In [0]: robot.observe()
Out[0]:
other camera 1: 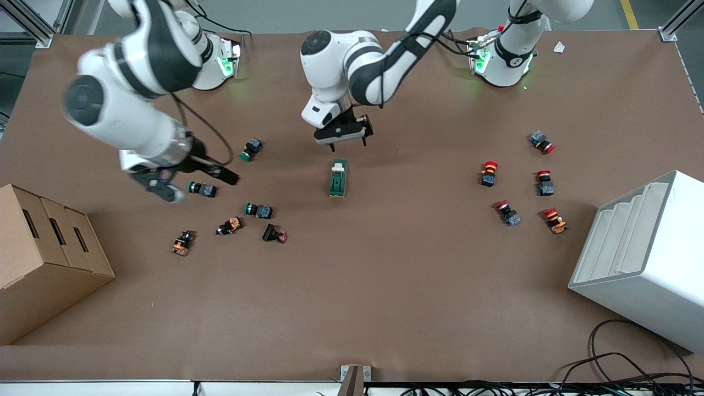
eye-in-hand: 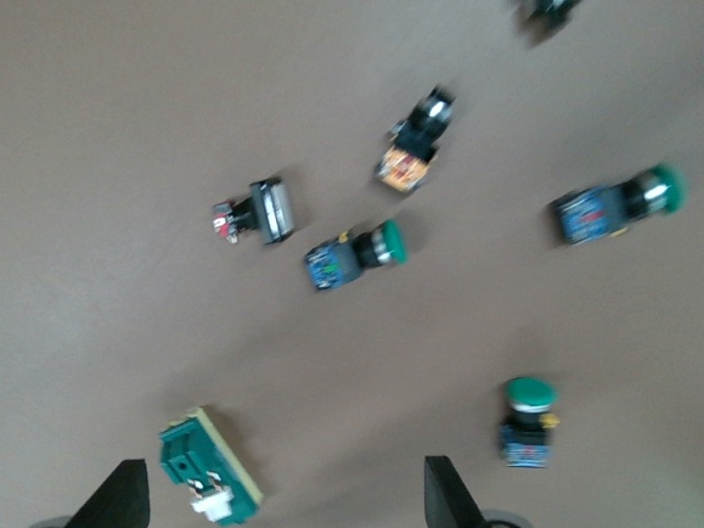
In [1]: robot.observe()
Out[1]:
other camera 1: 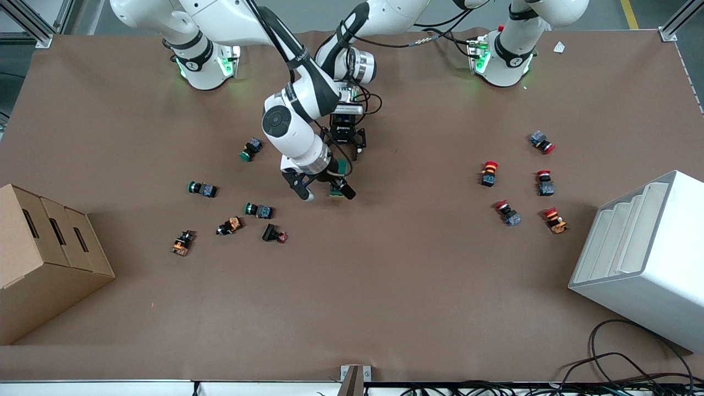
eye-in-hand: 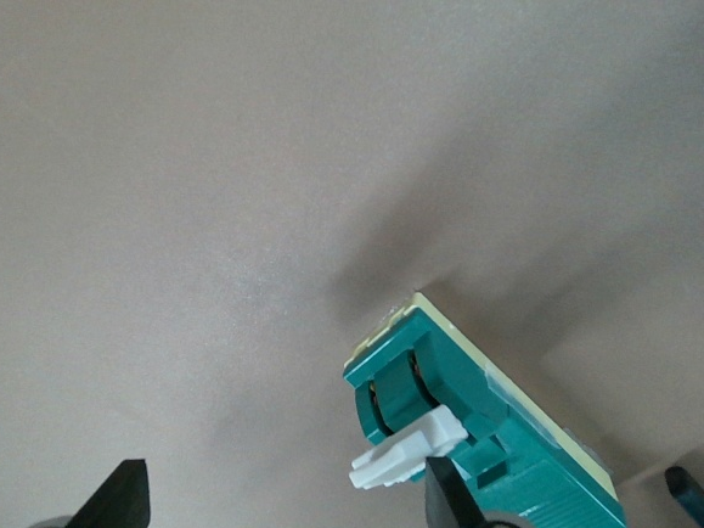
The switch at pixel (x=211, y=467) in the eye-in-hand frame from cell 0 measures 0.052 m across.
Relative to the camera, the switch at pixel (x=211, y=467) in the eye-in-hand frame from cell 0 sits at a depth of 0.445 m.
